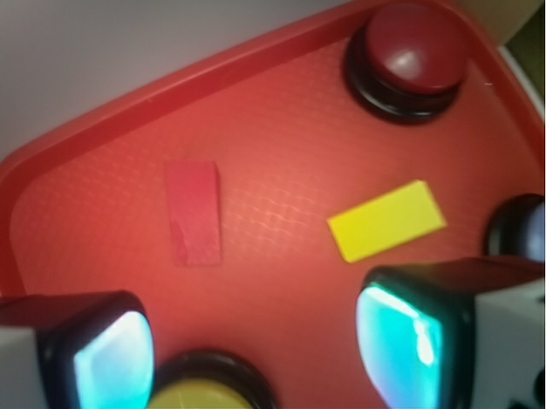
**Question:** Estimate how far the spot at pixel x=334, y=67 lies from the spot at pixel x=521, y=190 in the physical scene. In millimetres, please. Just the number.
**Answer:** 169

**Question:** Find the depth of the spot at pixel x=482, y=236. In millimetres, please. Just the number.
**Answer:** 186

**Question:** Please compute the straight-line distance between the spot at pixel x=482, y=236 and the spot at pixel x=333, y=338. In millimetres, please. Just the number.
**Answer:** 126

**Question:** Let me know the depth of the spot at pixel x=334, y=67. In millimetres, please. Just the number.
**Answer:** 208

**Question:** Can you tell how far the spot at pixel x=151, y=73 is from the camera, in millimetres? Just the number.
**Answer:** 186

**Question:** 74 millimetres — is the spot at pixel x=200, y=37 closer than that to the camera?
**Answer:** no

